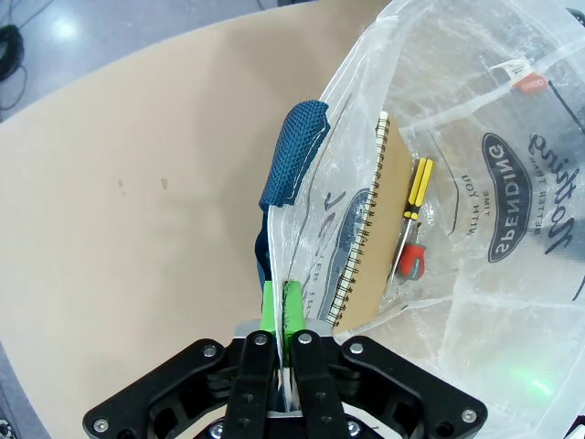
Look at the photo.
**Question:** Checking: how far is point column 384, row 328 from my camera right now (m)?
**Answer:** 0.397 meters

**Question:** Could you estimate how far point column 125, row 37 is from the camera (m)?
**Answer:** 1.172 meters

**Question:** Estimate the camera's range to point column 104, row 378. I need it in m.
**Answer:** 0.380 meters

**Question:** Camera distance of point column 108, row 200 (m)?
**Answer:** 0.374 meters

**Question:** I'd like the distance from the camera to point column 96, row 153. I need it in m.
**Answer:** 0.371 meters

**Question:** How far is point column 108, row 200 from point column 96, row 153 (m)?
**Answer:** 0.066 meters

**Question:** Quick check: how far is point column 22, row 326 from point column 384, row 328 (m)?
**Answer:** 0.531 meters

